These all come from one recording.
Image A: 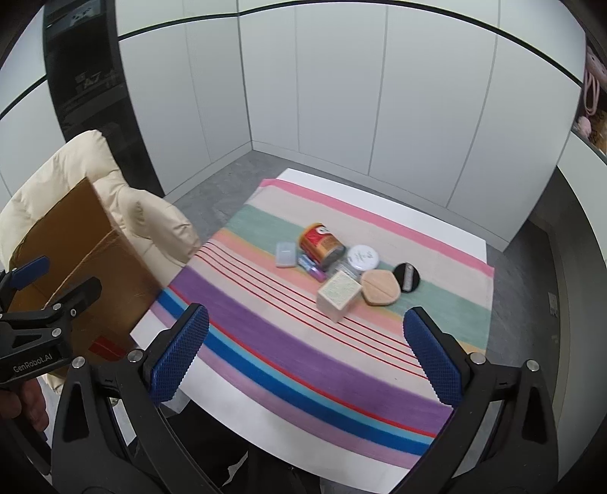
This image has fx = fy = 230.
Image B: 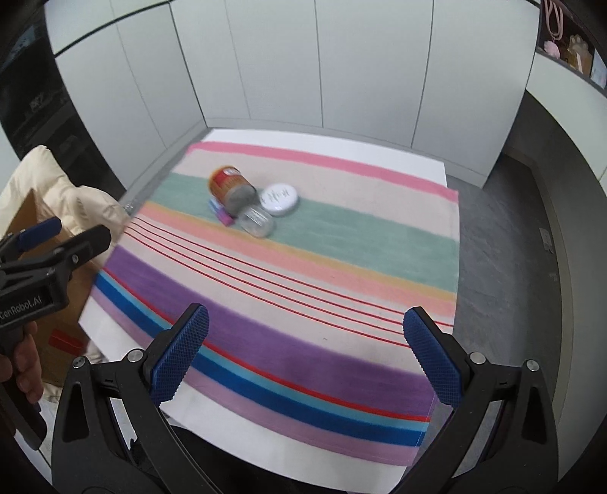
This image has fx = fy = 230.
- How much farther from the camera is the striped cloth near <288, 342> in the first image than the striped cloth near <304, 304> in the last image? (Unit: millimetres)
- 49 millimetres
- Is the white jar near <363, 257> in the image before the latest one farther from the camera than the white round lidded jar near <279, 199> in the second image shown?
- yep
